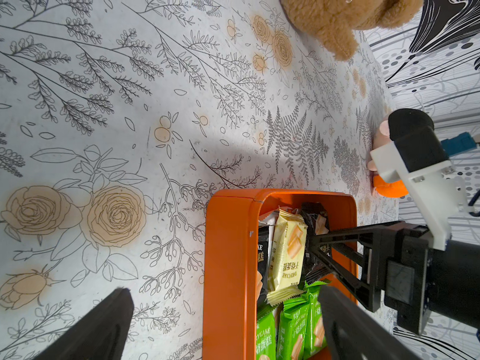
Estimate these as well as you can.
In a left-right flipped copy of this image, is the gripper to the right or left of the green cookie packet near [314, 341]?
Options: right | left
right
If you index the photo as a matrix with rows counted from the top, does the brown teddy near [328, 19] sit in a later row than the green cookie packet near [314, 341]?
Options: no | yes
no
Does the green cookie packet near [314, 341] fall inside the right half of the frame?
Options: yes | no
yes
